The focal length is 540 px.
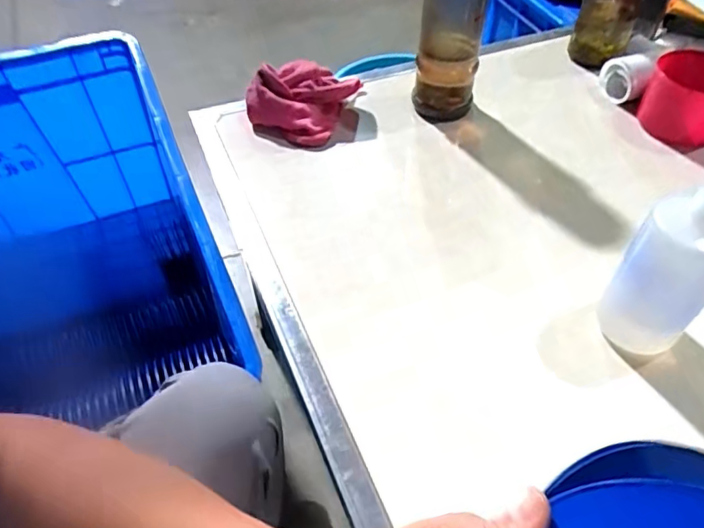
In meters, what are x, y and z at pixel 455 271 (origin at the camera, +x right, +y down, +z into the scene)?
(0.100, 0.007, 0.529)

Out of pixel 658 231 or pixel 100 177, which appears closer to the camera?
pixel 658 231

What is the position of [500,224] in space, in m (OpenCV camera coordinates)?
(0.164, -0.043, 0.598)

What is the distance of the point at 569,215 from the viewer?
1.998ft

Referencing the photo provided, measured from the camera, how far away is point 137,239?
3.633ft

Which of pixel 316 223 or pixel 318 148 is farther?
pixel 318 148

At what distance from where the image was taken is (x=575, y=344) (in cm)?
48.6

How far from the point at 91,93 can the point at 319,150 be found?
0.441m

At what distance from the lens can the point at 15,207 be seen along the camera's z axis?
99.8cm

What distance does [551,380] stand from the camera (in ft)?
1.536

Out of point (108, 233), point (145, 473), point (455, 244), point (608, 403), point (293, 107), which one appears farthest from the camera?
point (108, 233)

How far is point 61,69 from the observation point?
0.824 m

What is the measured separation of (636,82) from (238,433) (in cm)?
64.5

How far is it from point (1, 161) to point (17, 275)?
0.920 feet

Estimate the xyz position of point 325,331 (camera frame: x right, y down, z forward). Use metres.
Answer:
(-0.024, 0.064, 0.508)

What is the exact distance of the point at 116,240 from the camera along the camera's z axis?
43.96 inches

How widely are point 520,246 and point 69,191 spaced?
839mm

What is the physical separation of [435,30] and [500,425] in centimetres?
46.0

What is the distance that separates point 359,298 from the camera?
0.525 m

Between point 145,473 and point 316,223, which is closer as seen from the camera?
point 145,473

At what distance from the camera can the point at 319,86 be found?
2.251 feet

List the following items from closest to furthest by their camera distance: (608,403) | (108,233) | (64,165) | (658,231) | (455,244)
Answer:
(658,231) → (608,403) → (455,244) → (64,165) → (108,233)

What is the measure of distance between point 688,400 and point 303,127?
500 mm
